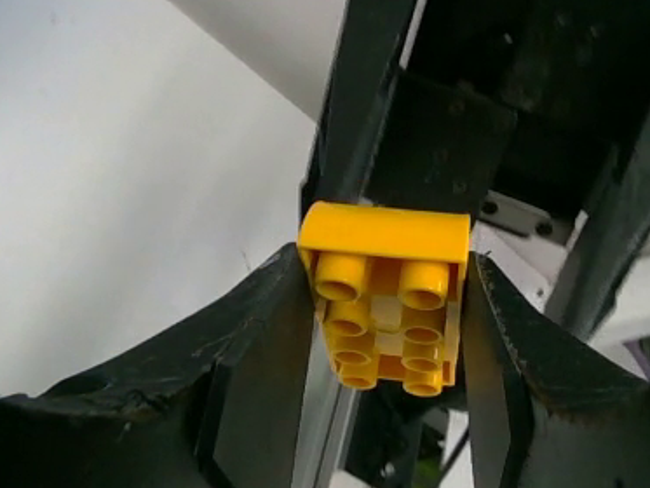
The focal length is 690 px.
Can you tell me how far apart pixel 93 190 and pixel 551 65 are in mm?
450

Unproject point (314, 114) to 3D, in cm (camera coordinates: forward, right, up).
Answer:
(79.1, -1.1, 15.0)

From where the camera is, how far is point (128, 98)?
0.62m

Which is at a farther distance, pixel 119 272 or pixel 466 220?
pixel 119 272

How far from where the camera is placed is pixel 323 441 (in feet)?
2.04

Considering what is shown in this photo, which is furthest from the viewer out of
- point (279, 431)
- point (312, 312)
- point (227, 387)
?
point (312, 312)

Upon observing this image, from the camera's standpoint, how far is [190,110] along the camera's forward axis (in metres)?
0.67

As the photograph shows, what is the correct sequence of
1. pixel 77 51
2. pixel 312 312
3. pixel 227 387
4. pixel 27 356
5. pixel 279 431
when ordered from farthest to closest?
pixel 77 51, pixel 27 356, pixel 312 312, pixel 279 431, pixel 227 387

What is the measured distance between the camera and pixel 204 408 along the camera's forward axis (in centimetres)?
7.7

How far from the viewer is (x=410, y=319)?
14.1 centimetres

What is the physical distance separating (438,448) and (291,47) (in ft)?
1.48

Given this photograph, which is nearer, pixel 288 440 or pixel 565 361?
pixel 565 361

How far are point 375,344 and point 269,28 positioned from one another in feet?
2.14

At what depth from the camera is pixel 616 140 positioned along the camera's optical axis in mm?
192

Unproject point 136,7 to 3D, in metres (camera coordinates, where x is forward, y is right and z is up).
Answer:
(0.677, -0.182, 0.231)

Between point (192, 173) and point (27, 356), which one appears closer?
point (27, 356)

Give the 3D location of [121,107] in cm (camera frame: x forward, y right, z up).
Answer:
(61.6, -17.7, 12.0)

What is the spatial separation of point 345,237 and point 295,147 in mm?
616

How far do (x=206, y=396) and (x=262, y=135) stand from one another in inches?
25.60

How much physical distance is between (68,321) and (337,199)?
0.38m

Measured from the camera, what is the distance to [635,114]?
0.611 feet

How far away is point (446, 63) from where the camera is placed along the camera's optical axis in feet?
0.68

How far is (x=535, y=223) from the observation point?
22.6cm
